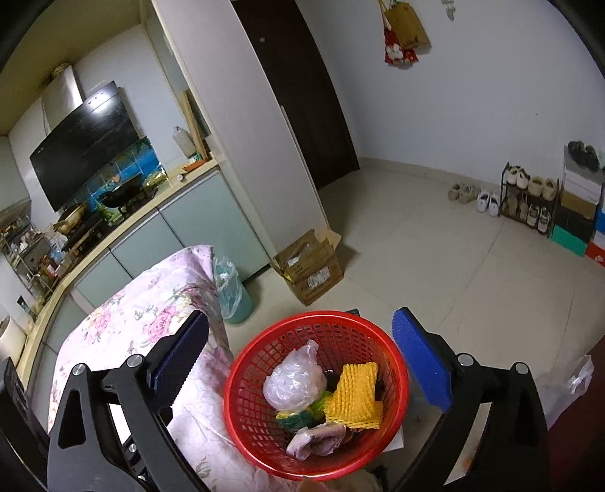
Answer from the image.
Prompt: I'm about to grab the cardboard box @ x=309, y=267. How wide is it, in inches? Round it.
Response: 12 in wide.

